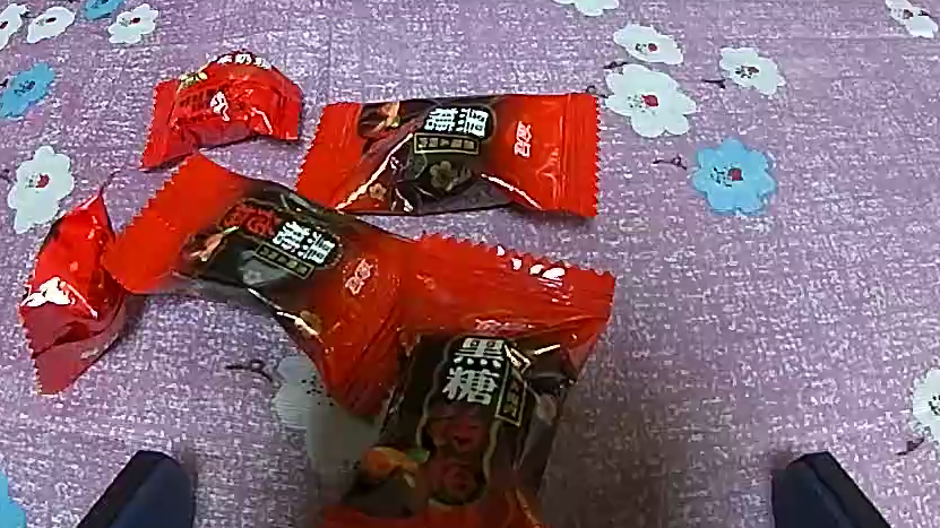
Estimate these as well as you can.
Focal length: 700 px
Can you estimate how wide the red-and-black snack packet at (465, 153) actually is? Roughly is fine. 1 in
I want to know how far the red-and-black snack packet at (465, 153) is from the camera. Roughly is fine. 5 in
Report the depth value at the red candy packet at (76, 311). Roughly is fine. 4 in
